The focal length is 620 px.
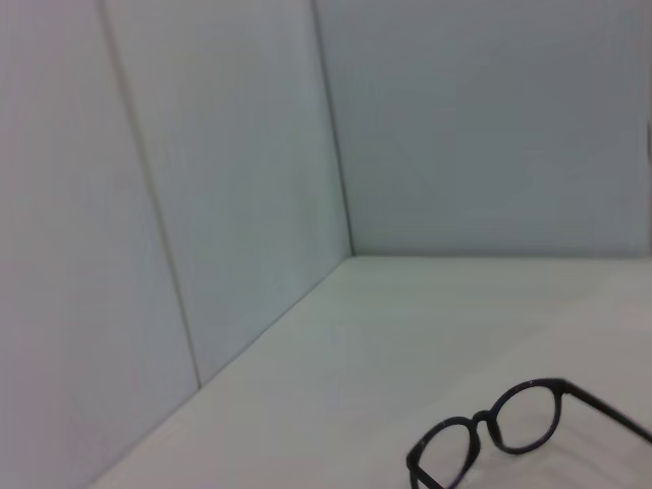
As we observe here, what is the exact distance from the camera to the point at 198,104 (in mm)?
590

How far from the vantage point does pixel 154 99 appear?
1.764ft

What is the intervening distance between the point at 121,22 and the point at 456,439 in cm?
42.5

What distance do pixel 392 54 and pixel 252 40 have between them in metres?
0.21

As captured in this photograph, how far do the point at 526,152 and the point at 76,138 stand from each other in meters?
0.55

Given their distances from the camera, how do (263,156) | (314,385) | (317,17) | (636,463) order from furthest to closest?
(317,17), (263,156), (314,385), (636,463)

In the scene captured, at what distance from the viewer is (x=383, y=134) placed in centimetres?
85.0

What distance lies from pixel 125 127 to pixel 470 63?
45.4cm

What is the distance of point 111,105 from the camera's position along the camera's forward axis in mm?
494

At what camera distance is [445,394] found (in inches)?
21.42

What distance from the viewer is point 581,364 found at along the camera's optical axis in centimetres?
56.4

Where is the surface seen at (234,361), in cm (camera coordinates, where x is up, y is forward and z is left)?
(-11.9, 65.1, 8.9)

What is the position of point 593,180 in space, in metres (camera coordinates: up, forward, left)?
(0.082, 0.769, -0.336)

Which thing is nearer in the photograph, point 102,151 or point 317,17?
point 102,151

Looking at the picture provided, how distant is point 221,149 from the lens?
2.049ft

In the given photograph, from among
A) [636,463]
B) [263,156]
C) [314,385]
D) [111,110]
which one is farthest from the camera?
[263,156]

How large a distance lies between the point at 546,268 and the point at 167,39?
52.3cm

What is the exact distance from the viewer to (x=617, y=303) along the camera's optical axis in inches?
26.29

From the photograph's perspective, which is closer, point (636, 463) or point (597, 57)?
point (636, 463)

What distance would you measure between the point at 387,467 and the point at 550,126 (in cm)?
49.1

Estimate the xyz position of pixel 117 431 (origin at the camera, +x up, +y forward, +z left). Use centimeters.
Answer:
(-14.9, 50.7, 16.4)

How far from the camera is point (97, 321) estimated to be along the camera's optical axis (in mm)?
482

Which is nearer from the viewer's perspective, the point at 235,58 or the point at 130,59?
the point at 130,59
